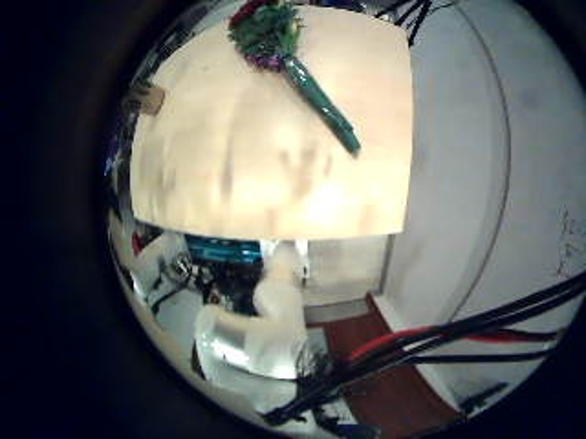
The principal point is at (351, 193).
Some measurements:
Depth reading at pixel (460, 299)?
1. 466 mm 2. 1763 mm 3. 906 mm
1.

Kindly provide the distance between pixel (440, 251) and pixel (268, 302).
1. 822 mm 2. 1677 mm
1.

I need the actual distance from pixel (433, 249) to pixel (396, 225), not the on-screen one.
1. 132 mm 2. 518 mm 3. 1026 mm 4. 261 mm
2.

